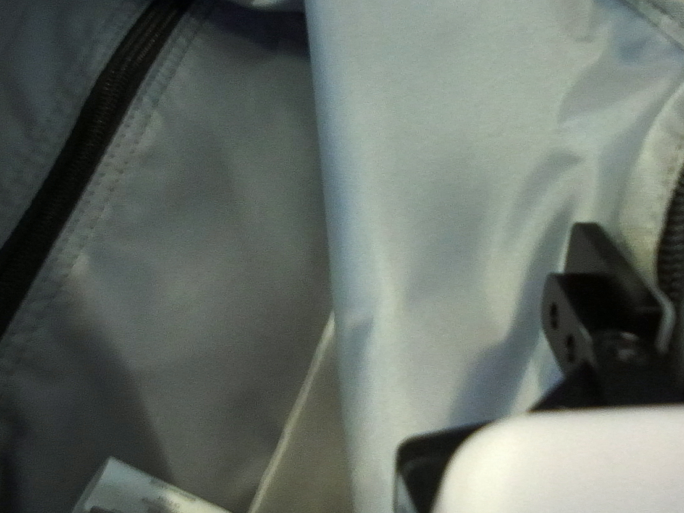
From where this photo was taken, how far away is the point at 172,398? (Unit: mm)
Approx. 225 mm.

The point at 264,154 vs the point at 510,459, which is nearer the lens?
The point at 510,459.

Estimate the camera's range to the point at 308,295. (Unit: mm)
Approx. 255 mm.

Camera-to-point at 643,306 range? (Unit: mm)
Approx. 118 mm.

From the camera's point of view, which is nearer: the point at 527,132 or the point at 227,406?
The point at 527,132.

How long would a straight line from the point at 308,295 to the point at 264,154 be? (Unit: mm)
Approx. 58 mm.

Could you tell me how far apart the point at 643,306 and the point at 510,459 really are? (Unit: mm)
Approx. 58 mm.

